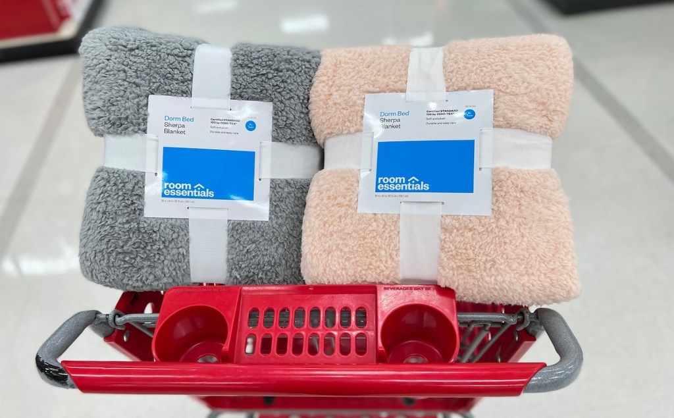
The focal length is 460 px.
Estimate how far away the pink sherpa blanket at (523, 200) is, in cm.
47.0
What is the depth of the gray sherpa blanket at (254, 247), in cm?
51.2
